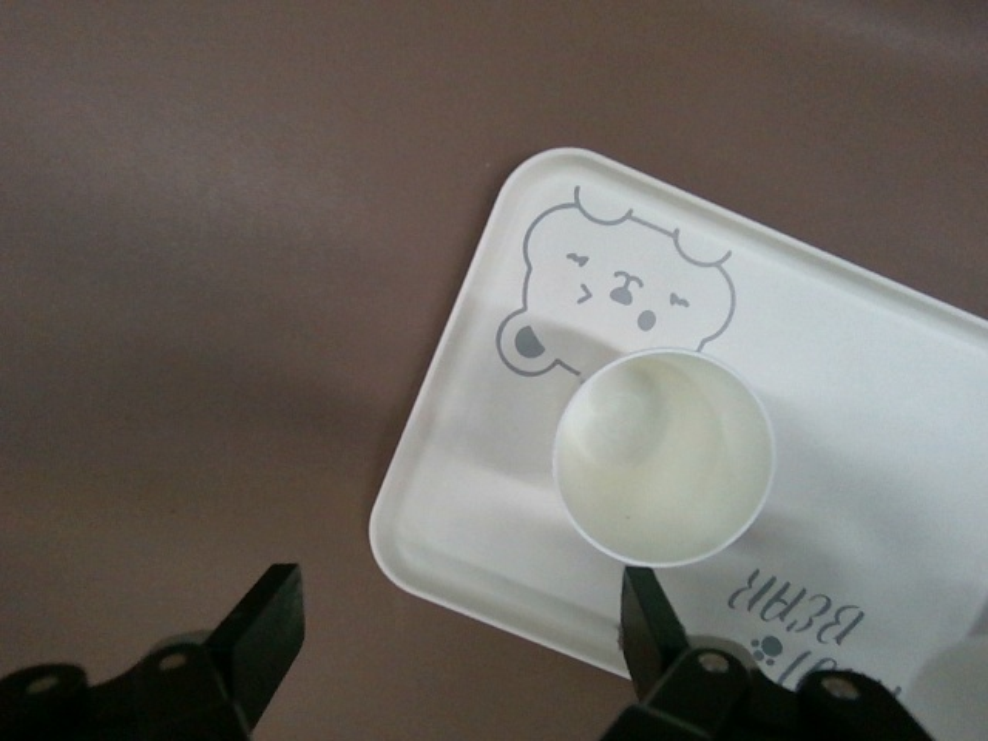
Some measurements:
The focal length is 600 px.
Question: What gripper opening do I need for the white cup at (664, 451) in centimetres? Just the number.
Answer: 8.6

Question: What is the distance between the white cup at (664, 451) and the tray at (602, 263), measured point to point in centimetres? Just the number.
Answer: 9.1

